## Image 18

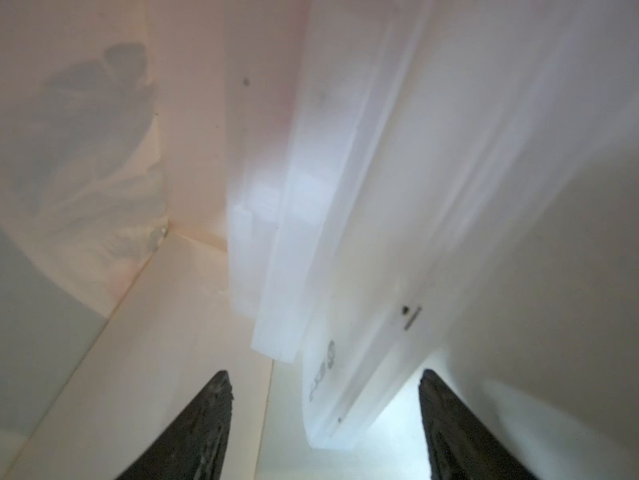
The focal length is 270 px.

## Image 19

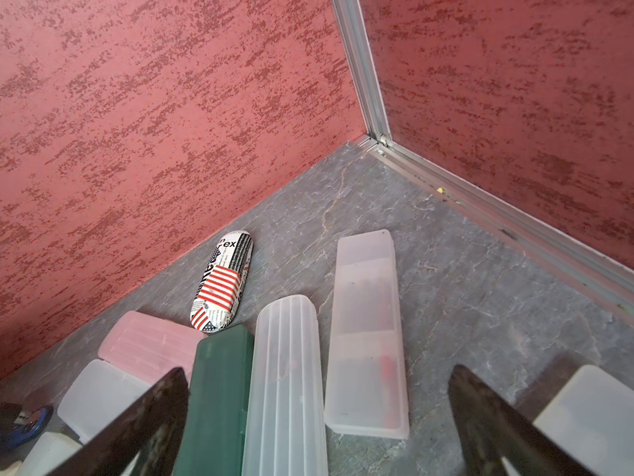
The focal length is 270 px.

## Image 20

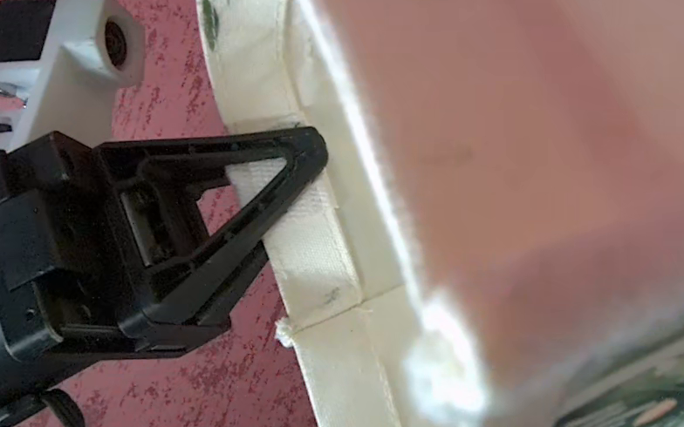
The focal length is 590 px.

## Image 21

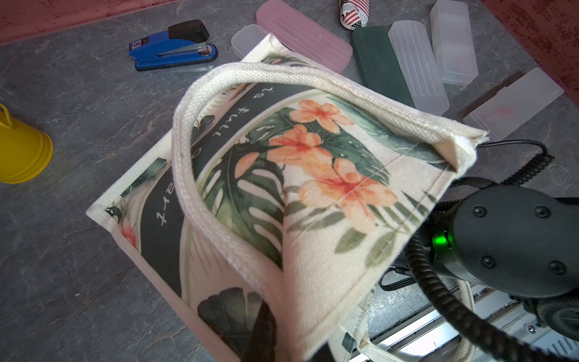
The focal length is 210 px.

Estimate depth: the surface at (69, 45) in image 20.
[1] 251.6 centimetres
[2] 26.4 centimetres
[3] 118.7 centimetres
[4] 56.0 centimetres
2
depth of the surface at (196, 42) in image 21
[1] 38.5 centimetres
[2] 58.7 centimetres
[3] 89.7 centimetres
1
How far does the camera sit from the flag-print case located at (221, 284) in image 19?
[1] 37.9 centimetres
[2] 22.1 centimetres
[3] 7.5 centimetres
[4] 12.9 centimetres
1
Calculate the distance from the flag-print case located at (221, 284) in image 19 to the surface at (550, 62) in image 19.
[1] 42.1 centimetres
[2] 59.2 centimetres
1
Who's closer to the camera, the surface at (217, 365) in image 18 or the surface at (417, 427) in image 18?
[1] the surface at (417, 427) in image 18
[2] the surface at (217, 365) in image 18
1
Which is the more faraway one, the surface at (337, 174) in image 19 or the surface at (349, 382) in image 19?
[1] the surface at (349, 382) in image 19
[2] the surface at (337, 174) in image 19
2
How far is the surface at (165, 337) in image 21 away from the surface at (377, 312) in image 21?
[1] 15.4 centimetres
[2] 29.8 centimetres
2
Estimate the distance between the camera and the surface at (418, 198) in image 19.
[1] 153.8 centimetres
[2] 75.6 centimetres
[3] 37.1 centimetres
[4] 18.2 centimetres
3
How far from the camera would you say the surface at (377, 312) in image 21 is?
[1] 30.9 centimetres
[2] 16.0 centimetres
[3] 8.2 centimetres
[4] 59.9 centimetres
1
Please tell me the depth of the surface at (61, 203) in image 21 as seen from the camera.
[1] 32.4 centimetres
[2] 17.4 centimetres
1
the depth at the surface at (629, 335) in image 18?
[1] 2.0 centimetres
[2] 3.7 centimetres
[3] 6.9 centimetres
3
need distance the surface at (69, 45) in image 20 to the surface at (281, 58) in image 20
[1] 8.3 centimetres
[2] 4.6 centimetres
1
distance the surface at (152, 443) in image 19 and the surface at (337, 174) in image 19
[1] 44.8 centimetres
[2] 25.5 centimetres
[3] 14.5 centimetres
1
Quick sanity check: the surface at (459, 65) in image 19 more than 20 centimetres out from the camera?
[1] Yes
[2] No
1
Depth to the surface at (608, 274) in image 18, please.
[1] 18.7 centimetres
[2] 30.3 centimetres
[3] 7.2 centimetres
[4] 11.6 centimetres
3
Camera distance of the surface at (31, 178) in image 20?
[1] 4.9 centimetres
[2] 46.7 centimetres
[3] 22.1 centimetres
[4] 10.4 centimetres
3
